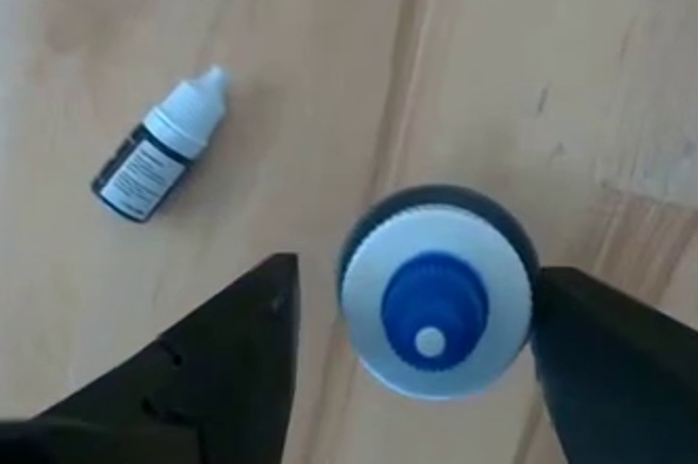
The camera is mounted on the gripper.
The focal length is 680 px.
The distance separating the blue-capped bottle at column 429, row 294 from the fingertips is 1.2cm.
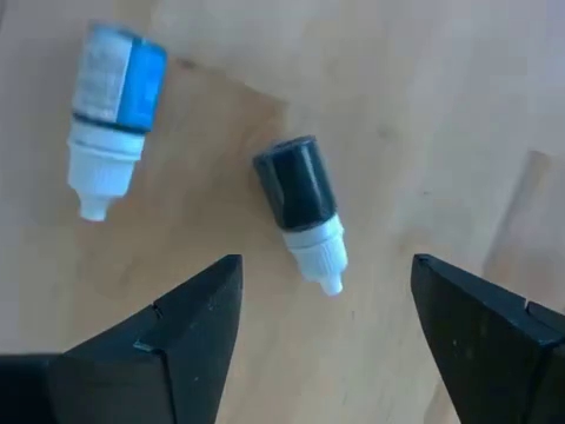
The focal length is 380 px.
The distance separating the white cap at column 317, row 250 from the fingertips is 0.9cm.
